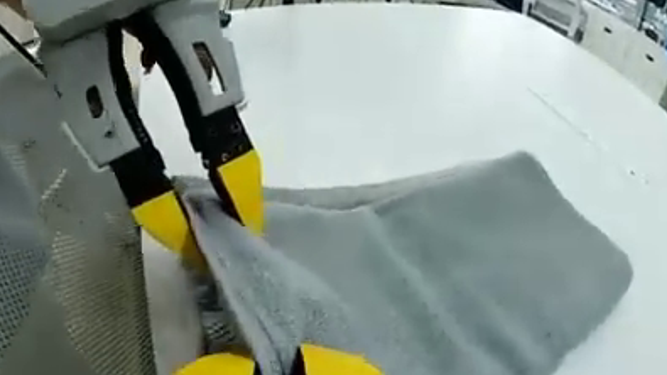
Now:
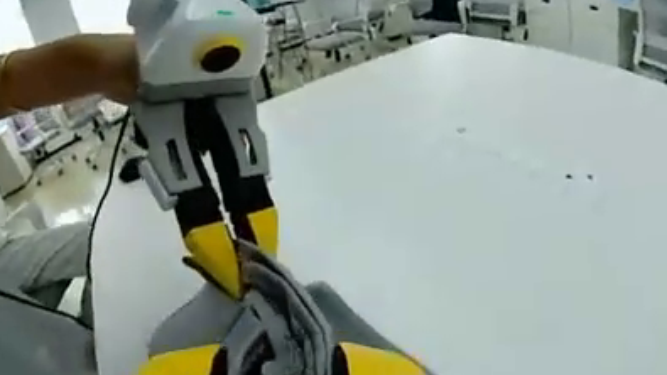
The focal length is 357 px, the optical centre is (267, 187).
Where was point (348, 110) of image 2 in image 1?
[435, 35]
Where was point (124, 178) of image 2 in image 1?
hidden
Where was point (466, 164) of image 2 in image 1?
[551, 121]
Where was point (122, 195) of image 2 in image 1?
hidden
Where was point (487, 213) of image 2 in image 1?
[571, 168]
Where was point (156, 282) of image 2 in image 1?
hidden
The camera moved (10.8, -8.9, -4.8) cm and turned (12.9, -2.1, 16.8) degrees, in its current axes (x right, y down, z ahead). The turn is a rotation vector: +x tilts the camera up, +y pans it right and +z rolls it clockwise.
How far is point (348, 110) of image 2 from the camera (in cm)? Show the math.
Same point in image 1: (435, 35)
Lens distortion: too large to triangulate
Estimated depth ≈ 69.9 cm
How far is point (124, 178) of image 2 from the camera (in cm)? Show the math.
Same point in image 1: hidden, so can't triangulate
Estimated depth ≈ 72.6 cm
